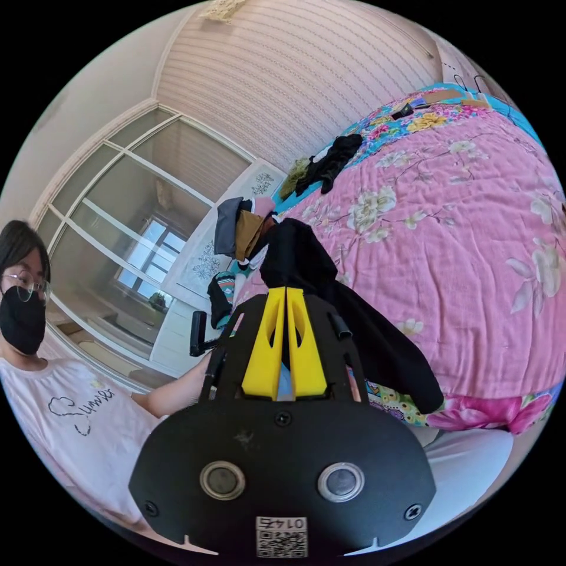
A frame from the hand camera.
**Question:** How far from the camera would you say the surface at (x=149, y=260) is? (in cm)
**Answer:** Measured from the camera, the surface at (x=149, y=260) is 129 cm away.

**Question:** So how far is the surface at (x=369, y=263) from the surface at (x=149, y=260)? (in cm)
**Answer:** The distance of the surface at (x=369, y=263) from the surface at (x=149, y=260) is about 179 cm.

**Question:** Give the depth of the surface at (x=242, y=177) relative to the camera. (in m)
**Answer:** The surface at (x=242, y=177) sits 1.75 m from the camera.

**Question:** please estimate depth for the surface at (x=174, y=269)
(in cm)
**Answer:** The camera is separated from the surface at (x=174, y=269) by 132 cm.

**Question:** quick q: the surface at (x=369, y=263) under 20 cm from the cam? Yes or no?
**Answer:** no

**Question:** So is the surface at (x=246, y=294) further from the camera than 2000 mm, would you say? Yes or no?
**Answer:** no

